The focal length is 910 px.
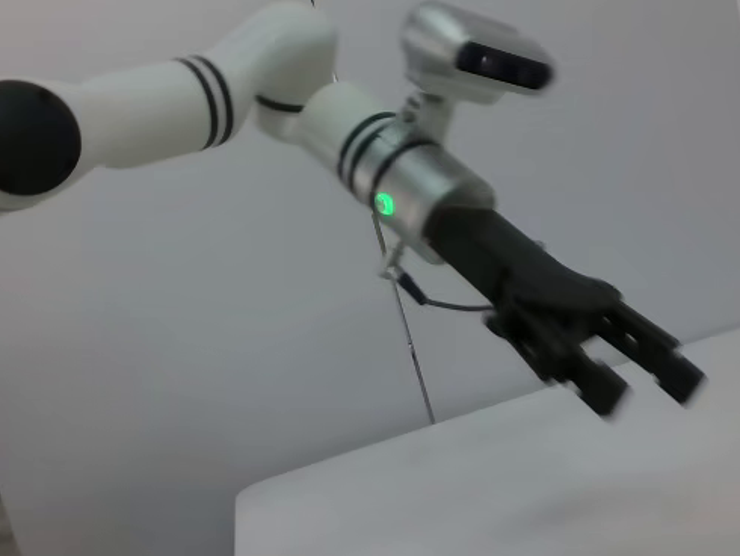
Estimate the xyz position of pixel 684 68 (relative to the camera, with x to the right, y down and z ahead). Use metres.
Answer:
(0.309, -0.205, 0.897)

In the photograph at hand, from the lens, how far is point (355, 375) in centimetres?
90.2

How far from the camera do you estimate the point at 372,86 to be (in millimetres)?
869

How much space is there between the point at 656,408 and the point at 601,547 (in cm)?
24.5

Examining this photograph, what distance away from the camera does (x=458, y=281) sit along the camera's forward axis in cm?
90.4

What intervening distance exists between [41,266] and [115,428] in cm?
16.7

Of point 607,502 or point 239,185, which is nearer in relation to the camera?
point 607,502

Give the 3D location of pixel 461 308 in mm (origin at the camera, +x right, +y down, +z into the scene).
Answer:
(90, 31, 901)

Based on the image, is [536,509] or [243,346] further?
[243,346]

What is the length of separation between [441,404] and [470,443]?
0.118 meters

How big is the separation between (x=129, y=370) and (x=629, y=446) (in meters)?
0.465

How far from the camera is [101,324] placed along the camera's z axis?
0.870m

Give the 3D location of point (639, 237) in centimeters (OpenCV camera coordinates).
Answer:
(27.0, -4.0, 91.5)

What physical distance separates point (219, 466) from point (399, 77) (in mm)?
413

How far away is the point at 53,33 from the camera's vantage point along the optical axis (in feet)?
2.719

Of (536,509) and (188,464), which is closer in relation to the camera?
(536,509)

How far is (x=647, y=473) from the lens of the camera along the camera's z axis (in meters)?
0.624

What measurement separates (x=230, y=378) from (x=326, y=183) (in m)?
0.210

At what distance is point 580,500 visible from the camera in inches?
24.08

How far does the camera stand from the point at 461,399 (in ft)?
3.003

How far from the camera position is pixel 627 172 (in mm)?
905
